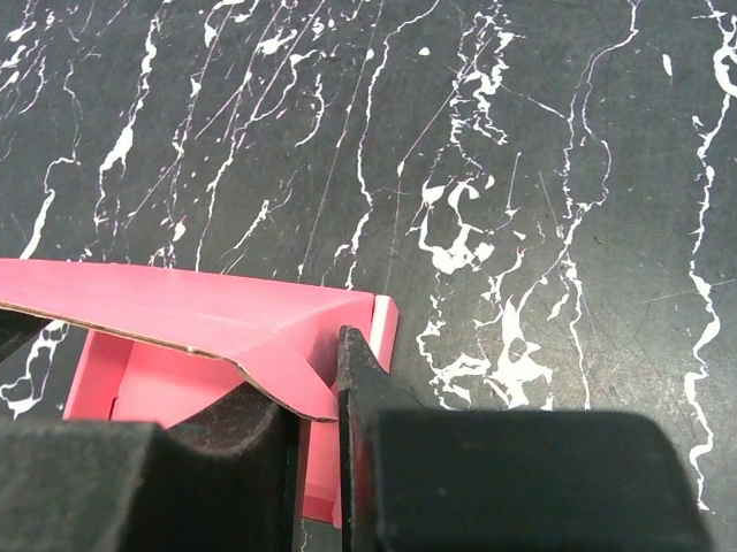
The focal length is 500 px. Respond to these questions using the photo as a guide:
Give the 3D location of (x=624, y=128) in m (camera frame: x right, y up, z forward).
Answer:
(0.103, 0.060, 0.205)

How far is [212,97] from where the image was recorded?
261 millimetres

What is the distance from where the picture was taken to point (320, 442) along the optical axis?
190 mm

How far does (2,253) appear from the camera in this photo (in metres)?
0.268

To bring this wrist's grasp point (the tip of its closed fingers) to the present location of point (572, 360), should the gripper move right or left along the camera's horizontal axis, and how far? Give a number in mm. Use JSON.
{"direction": "right", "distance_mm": 88}

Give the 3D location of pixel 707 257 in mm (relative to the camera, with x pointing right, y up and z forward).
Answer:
(123, 7, 184)

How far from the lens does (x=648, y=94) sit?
0.206 m

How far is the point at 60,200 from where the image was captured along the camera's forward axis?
0.879 feet

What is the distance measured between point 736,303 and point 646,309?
0.094 feet

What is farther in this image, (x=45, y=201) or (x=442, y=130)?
(x=45, y=201)

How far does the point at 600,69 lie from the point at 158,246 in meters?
0.217

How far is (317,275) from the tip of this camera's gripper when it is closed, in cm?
7.4

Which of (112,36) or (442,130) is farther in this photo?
(112,36)

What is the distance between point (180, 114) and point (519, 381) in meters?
0.215

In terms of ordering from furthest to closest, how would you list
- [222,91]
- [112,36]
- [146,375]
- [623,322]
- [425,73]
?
[112,36] > [222,91] > [425,73] > [146,375] > [623,322]

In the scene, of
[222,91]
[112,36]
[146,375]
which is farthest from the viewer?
[112,36]

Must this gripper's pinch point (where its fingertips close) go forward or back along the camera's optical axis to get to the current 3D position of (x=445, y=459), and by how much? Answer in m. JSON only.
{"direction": "back", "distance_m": 0.117}

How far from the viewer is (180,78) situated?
271 mm

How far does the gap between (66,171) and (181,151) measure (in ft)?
0.243

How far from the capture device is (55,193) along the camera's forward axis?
0.885 ft

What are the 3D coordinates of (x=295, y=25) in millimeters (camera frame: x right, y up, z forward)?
(-39, 131, 261)

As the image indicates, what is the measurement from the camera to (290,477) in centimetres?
10.5

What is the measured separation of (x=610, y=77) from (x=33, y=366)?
300 mm

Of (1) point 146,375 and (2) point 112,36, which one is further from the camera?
(2) point 112,36

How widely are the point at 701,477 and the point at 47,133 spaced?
0.342 m

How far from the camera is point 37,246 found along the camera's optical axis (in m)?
0.264

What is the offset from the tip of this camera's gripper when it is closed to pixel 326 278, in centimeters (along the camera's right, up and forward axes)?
(-0.5, 1.8, 6.9)
